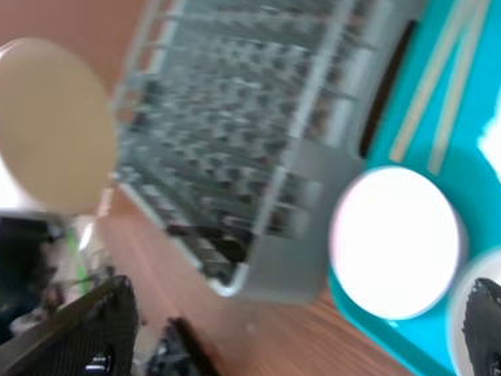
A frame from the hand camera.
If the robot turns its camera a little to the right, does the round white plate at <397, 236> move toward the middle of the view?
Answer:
yes
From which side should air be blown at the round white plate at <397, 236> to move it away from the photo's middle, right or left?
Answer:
left
